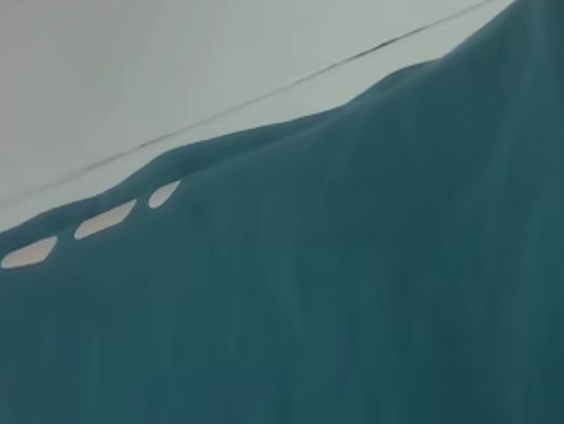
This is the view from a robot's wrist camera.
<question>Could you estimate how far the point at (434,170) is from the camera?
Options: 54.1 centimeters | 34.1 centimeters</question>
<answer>34.1 centimeters</answer>
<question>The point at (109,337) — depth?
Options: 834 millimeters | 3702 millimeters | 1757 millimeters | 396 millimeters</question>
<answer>396 millimeters</answer>
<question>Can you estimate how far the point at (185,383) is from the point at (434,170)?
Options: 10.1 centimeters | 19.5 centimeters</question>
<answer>10.1 centimeters</answer>
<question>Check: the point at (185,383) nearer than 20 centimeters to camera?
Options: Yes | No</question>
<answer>No</answer>
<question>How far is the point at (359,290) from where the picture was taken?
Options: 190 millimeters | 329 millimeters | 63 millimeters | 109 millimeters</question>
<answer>329 millimeters</answer>
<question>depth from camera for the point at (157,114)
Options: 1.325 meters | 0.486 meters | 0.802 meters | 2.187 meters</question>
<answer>0.486 meters</answer>
